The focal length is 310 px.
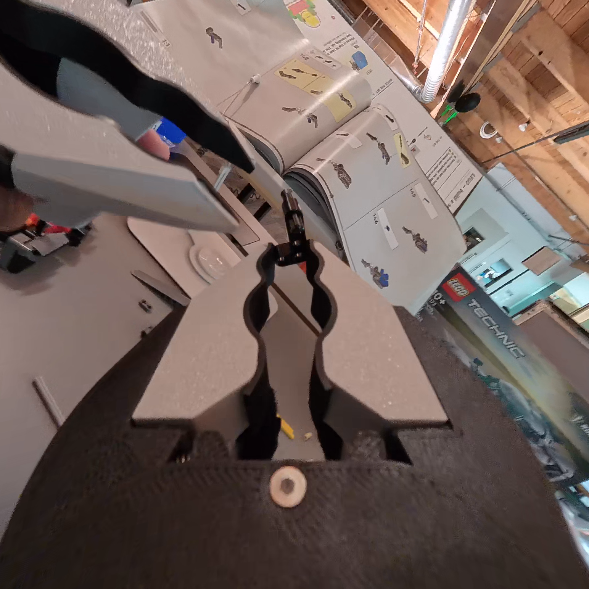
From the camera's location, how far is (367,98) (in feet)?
1.323

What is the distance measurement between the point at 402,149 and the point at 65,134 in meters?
0.423

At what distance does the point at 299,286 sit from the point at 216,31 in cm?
44.1

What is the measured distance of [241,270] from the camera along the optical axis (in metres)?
0.109

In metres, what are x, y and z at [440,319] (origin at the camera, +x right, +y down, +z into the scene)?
(0.269, 0.044, 0.570)

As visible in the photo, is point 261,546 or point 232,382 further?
point 232,382

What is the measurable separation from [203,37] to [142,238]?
0.255 metres

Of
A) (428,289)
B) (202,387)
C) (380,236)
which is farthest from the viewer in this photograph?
(428,289)

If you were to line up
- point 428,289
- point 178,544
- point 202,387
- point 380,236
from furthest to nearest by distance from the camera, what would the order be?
point 428,289 > point 380,236 > point 202,387 > point 178,544

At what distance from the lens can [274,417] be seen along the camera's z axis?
36.3 centimetres

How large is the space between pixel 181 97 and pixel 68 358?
230 mm

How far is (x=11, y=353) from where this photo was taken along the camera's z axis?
8.66 inches

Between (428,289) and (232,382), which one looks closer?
(232,382)

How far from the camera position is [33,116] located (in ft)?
0.240

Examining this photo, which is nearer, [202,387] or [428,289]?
[202,387]

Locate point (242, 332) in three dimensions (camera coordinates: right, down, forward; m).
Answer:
(-0.014, 0.010, 0.085)

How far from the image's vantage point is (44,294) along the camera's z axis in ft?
0.858

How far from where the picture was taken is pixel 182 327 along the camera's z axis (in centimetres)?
8.6

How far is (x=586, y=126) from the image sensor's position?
342.6 centimetres

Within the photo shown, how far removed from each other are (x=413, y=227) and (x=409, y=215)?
17 millimetres

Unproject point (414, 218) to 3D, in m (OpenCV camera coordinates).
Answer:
(0.163, -0.104, 0.412)

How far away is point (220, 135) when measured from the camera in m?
0.116

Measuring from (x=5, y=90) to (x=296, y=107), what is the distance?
13.45 inches
